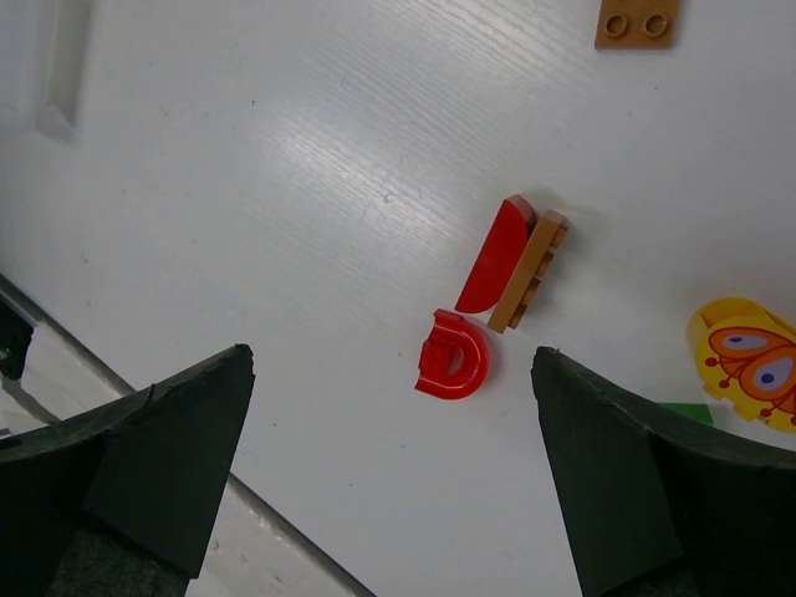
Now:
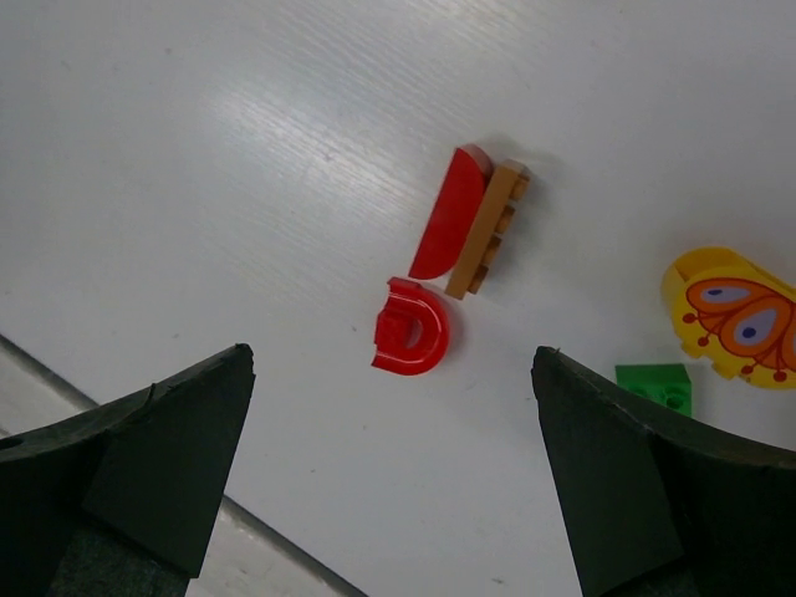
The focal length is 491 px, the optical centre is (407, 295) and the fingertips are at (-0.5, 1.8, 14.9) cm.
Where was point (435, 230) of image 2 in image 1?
[481, 270]
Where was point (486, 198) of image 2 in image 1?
[529, 244]
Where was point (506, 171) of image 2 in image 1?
[548, 221]
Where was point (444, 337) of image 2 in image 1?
[483, 366]
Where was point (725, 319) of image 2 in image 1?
[745, 364]
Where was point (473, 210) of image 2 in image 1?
[516, 254]
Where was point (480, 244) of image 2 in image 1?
[522, 284]
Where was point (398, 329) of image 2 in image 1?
[441, 357]
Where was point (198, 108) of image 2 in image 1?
[274, 151]
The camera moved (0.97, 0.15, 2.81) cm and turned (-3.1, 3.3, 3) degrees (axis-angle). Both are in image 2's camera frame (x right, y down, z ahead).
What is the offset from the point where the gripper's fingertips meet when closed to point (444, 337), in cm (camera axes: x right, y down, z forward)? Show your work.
Match in image 1: (483, 366)
Lens distortion: small
Without the rotation = (483, 366) rotated by (3.1, -3.3, -3) degrees = (457, 335)
Disparity in x = 457 - 444 = 13 px
Pixels from centre = 457 - 407 = 50 px
Depth = (focal length * move right - pixels from centre * move ahead) / disparity = (491 * 0.97 - 50 * 2.81) / 13 = (476.27 - 140.5) / 13 = 335.77 / 13 = 25.8 cm
Right of the camera = (x - centre x) * depth / focal length = (444 - 407) * 25.8 / 491 = 1.9 cm
Down from the camera = (y - centre y) * depth / focal length = (337 - 295) * 25.8 / 491 = 2.2 cm
From the fingertips = (right, down, depth) - fingertips = (1.9, 2.2, 25.8) - (-0.5, 1.8, 14.9) = (2.4, 0.4, 10.9) cm
Would the fingertips close on that exact spot? no
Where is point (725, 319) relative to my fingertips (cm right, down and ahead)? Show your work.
Match in image 1: (745, 364)
Lens distortion: small
Without the rotation = (745, 364) rotated by (3.1, -3.3, -3) degrees = (706, 319)
Disparity in x = 706 - 725 = -19 px
Pixels from centre = 706 - 407 = 299 px
Depth = (focal length * move right - pixels from centre * move ahead) / disparity = (491 * 0.97 - 299 * 2.81) / (-19) = (476.27 - 840.19) / (-19) = -363.92 / (-19) = 19.2 cm
Right of the camera: about 12.6 cm
Down from the camera: about 0.9 cm
From the fingertips = (right, down, depth) - fingertips = (12.6, 0.9, 19.2) - (-0.5, 1.8, 14.9) = (13.1, -0.9, 4.3) cm
Would the fingertips close on that exact spot? no
